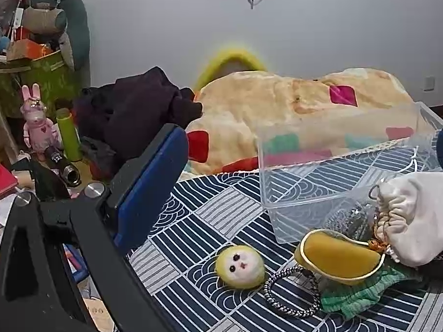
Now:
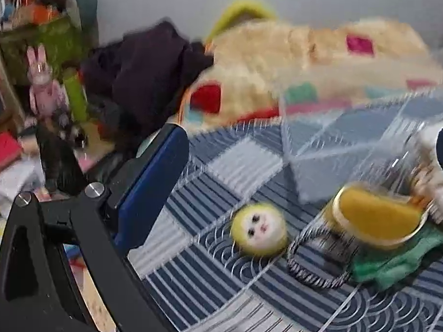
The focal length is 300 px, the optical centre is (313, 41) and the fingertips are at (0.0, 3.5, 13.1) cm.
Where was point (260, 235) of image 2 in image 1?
[240, 271]
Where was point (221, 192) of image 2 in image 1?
[207, 233]
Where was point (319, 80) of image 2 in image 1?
[301, 130]
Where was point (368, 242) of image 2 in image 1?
[333, 279]
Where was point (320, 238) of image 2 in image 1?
[293, 276]
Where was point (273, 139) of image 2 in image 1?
[255, 187]
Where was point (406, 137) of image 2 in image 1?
[371, 188]
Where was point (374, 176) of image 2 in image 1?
[339, 224]
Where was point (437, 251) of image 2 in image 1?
[396, 288]
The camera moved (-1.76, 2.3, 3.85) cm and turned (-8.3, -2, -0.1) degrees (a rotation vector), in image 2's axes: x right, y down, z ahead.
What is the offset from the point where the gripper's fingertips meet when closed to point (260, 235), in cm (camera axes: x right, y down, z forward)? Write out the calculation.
Match in image 1: (240, 271)
Lens distortion: too large to triangulate
Estimated depth ~ 20.8 cm
Right of the camera ~ -4.4 cm
Down from the camera ~ 16.1 cm
From the fingertips = (right, down, depth) - fingertips = (-4.4, 16.1, 20.8) - (0.0, 3.5, 13.1) = (-4.4, 12.6, 7.7) cm
Between the fingers? no
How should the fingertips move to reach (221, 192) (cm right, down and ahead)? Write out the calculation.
Match in image 1: (207, 233)
Lens distortion: too large to triangulate
Estimated depth ~ 28.8 cm
Right of the camera ~ -10.1 cm
Down from the camera ~ 16.5 cm
From the fingertips = (right, down, depth) - fingertips = (-10.1, 16.5, 28.8) - (0.0, 3.5, 13.1) = (-10.1, 13.0, 15.7) cm
Between the fingers? no
